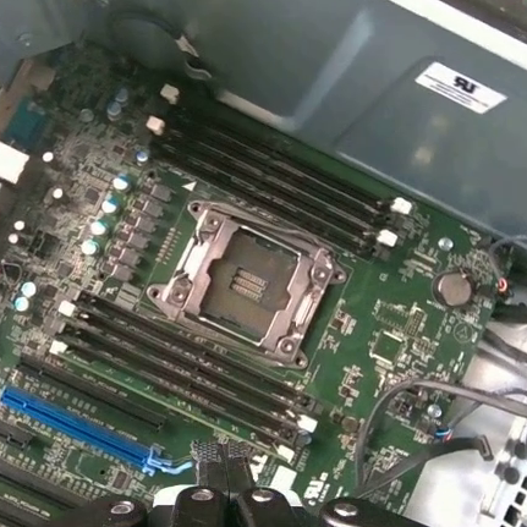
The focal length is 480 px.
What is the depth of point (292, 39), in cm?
20.6
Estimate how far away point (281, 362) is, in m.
0.283
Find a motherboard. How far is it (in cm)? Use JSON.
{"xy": [208, 280], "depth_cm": 27.7}
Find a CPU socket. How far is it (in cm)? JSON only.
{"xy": [250, 283], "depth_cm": 28.5}
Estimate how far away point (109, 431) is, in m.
0.280
